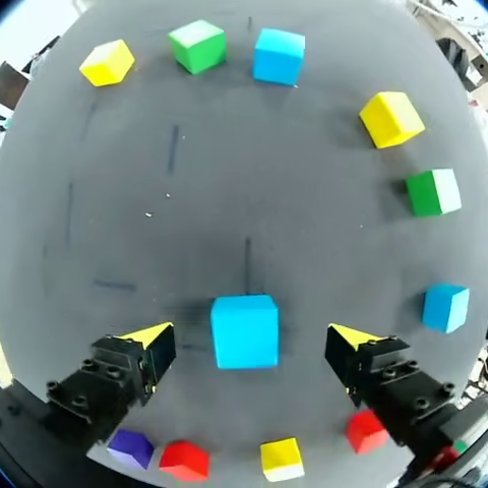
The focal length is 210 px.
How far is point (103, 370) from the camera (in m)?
0.054
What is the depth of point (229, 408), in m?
0.122
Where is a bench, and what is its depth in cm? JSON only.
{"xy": [220, 183], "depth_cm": 11.8}
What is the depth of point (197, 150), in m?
0.116
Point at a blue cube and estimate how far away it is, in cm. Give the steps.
Position in the image: (244, 330)
Edges: (211, 331), (279, 331)
Span in pixels = 279 - 211 = 68 px
True span ≈ 3.0 cm
Depth = focal length · true span / span in pixels = 210 · 3.0 / 68 = 9.3 cm
